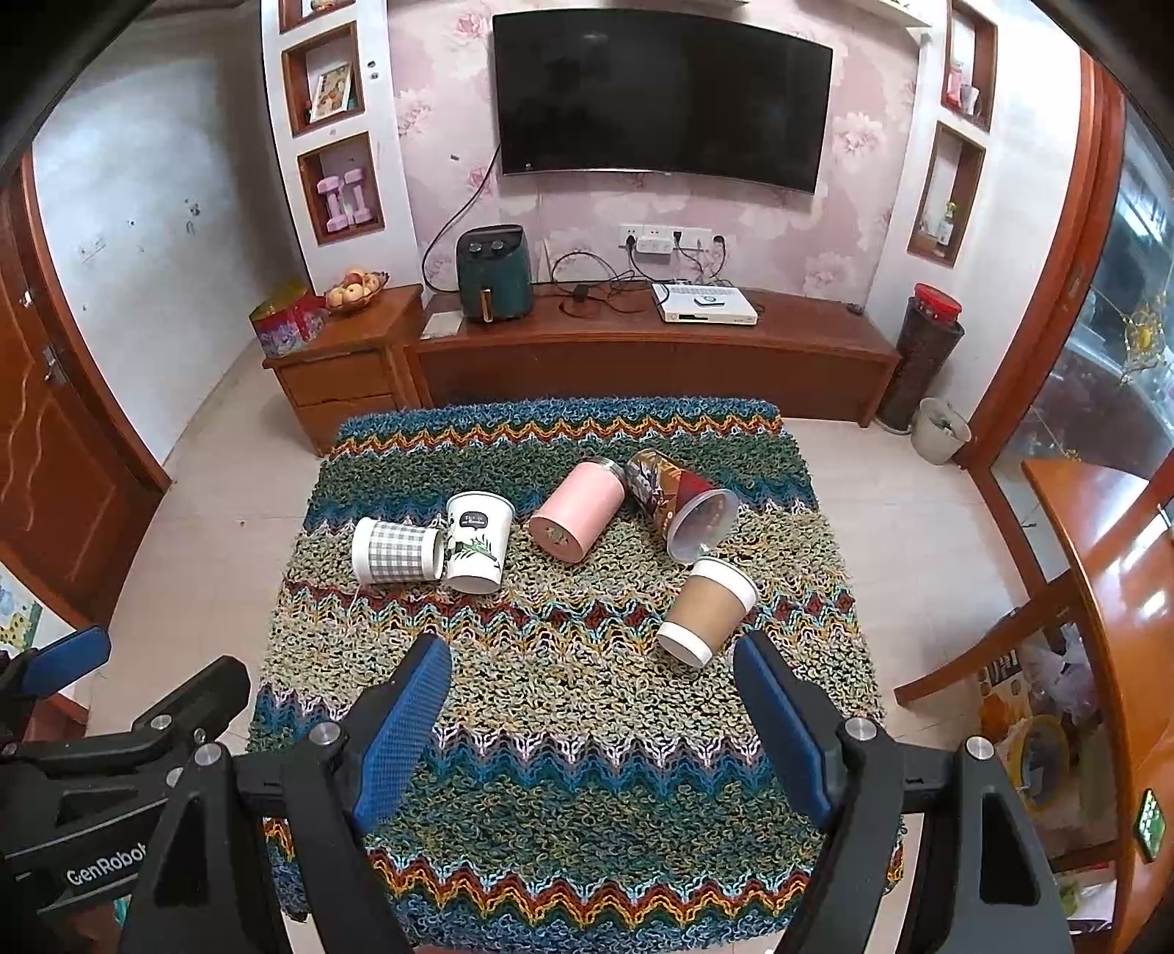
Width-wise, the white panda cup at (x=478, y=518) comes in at 2 inches.
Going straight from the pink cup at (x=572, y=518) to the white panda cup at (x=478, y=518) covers 4 inches.
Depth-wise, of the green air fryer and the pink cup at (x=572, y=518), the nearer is the pink cup.
